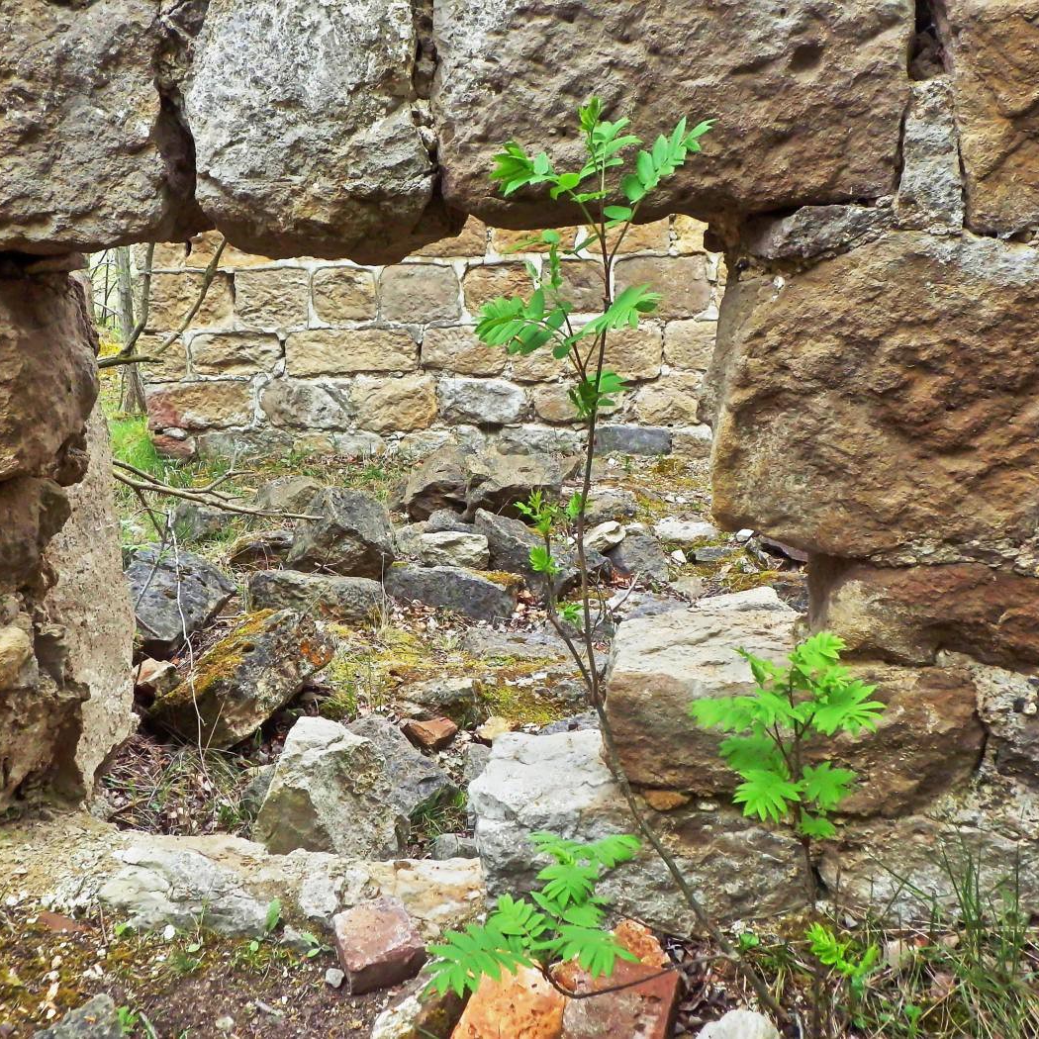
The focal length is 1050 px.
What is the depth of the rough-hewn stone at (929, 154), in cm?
167.3
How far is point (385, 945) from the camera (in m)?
1.91
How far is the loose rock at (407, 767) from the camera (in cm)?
290.2
